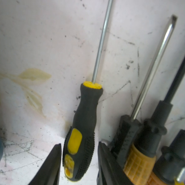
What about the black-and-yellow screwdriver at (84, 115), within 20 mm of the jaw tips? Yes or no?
No.
